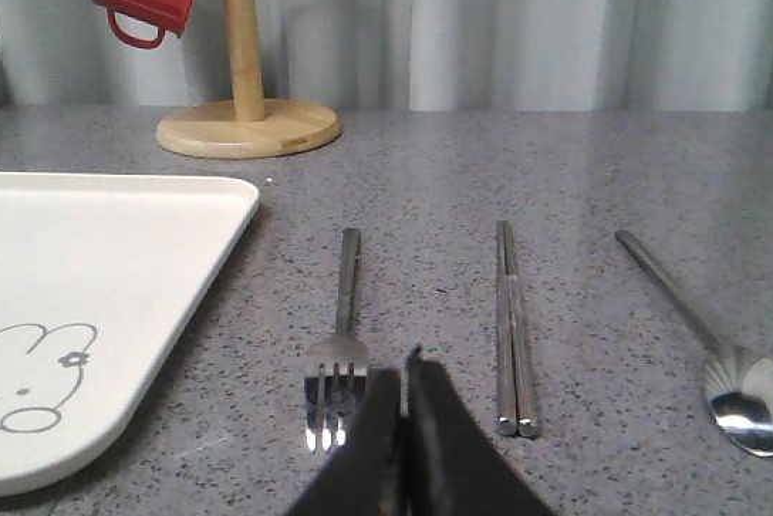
Prompt: What's the remaining forward stroke to the white plate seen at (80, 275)? Roughly is fine.
Response: About 0.22 meters

Prompt: In which direction and by how much should the end effector translate sideways to align with the spoon? Roughly is fine.
Response: 0.13 meters right

Prompt: Quick sanity check: is the fork handle seen at (351, 235) closer than 0.2 meters to the end effector tips?
Response: No

Prompt: You're trying to reach the white plate. Move left or right?
Response: Left

Prompt: What's the approach-axis offset to the spoon from the fingertips? Roughly is fine.
Response: About 0.12 meters

